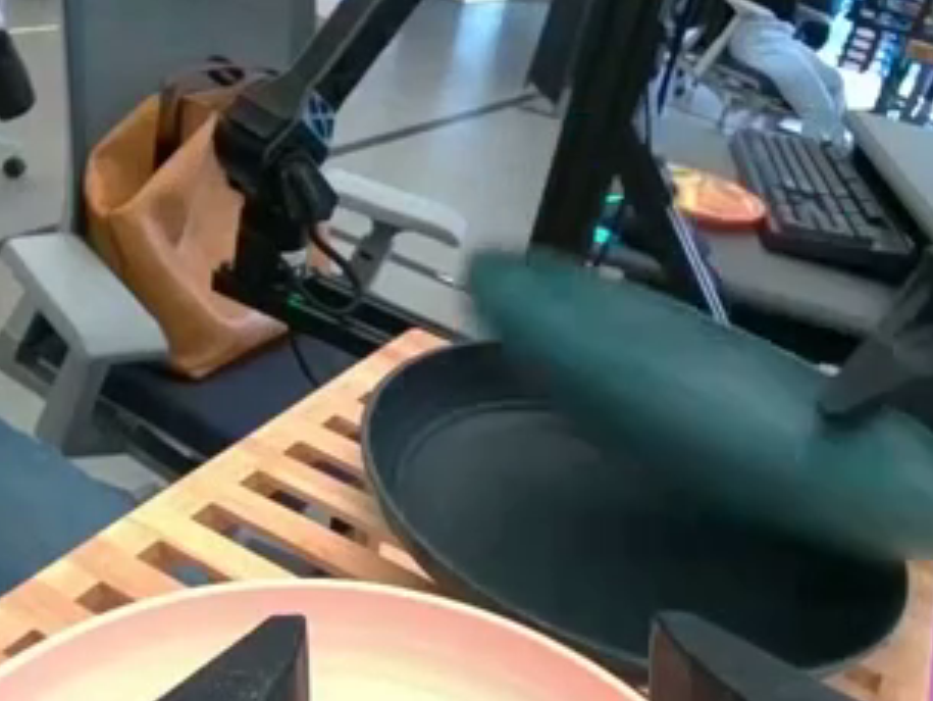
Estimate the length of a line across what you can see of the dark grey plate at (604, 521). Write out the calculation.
Actual size: about 16.5 cm
Edges: (368, 414), (830, 664)
Size in pixels = sqrt((830 - 368)^2 + (664 - 414)^2) = 525 px
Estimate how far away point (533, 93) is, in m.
3.65
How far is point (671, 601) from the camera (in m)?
0.32
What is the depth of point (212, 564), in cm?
30.3
